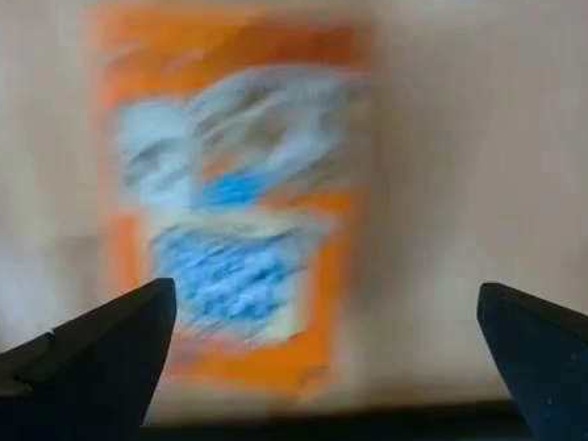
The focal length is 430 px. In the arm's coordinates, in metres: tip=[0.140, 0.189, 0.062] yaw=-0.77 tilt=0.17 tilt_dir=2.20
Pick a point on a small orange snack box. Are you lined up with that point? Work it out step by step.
Small orange snack box: at (232, 86)
Going straight down, the gripper lands at: (336, 262)
Offset right in the picture ≈ -0.028 m
Offset up in the picture ≈ 0.052 m
Picture right, in the arm's axes = (cos(yaw), sin(yaw)) = (cos(-0.77), sin(-0.77)) = (0.718, -0.696)
Picture up, in the arm's axes = (-sin(yaw), cos(yaw)) = (0.696, 0.718)
Move = offset right · picture right + offset up · picture up = -0.028 · (0.718, -0.696) + 0.052 · (0.696, 0.718) = (0.016, 0.057) m
Goal = tip + move = (0.140, 0.189) + (0.016, 0.057) = (0.156, 0.246) m
Distance to move = √(0.016² + 0.057²) = 0.059 m
Lined up (within 0.02 m)? 0.059 ≥ 0.02, so no
